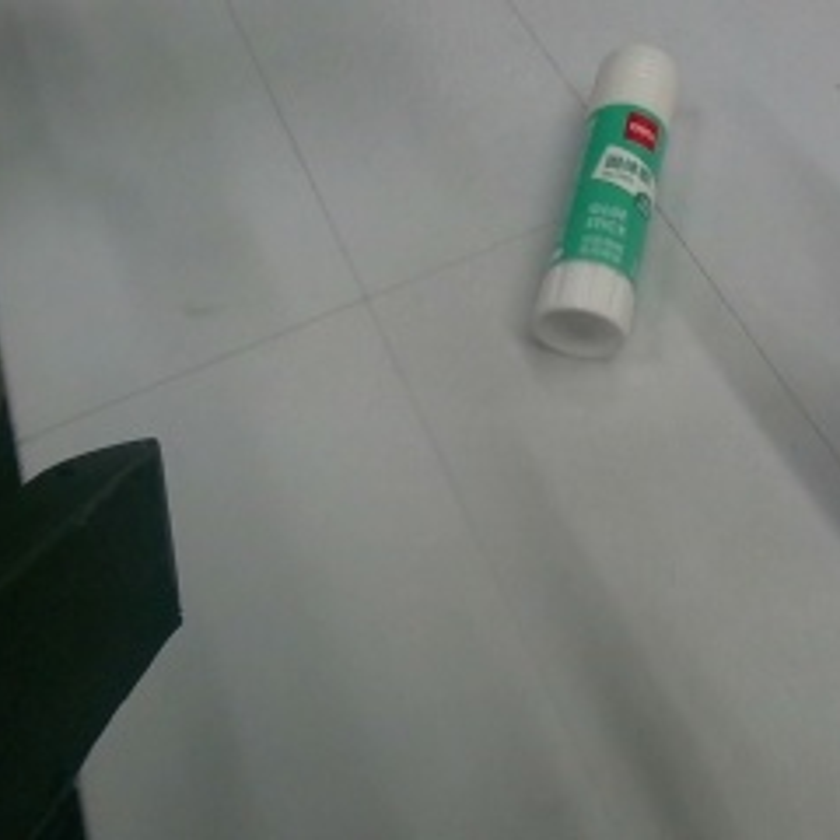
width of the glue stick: 0.9 inches.
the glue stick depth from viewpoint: 8.0 inches.
